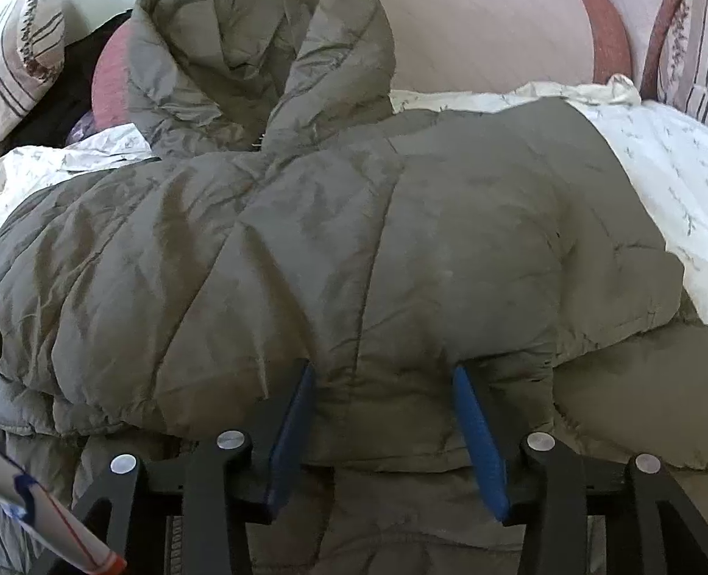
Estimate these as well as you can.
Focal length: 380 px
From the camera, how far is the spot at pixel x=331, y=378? 4.9 inches
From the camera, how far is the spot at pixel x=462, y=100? 14.8 inches
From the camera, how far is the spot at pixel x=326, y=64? 11.5 inches
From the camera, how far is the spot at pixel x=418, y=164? 6.6 inches
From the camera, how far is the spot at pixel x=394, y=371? 4.8 inches
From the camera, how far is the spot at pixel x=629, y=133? 12.1 inches
